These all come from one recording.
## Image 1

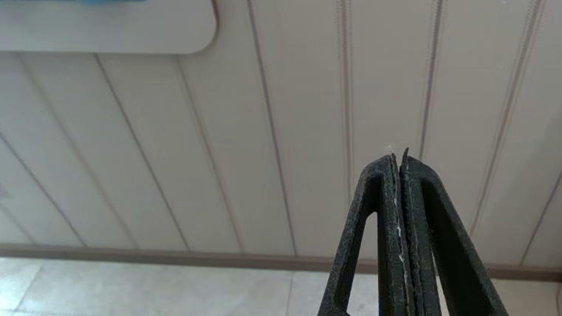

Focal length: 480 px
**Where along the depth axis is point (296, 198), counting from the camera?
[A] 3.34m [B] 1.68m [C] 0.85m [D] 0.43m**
[C] 0.85m

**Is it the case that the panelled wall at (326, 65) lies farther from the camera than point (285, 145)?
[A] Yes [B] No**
[B] No

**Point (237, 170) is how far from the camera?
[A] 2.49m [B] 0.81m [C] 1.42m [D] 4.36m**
[B] 0.81m

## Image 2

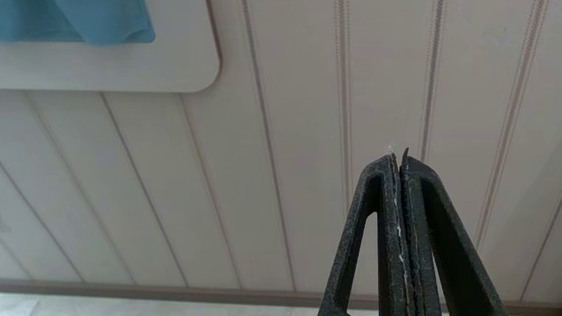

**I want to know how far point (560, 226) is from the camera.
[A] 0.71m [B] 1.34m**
[A] 0.71m

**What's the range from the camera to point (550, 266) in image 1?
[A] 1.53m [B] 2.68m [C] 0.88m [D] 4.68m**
[C] 0.88m

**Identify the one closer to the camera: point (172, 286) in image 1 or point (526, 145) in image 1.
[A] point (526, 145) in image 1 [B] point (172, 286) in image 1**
[A] point (526, 145) in image 1

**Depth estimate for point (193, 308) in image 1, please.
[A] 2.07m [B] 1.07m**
[B] 1.07m

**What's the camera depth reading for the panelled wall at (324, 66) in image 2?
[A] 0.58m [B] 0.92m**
[A] 0.58m

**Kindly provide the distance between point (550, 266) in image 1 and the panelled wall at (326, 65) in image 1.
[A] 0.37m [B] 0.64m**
[B] 0.64m

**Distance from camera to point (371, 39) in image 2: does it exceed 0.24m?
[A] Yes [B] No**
[A] Yes

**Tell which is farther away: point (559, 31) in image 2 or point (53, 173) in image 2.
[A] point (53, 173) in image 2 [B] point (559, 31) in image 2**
[A] point (53, 173) in image 2

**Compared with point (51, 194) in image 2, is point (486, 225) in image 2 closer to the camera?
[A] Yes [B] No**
[A] Yes

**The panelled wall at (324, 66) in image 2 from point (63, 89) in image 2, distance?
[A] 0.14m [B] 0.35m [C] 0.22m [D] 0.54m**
[B] 0.35m

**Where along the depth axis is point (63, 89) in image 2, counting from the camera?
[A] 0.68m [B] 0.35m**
[A] 0.68m

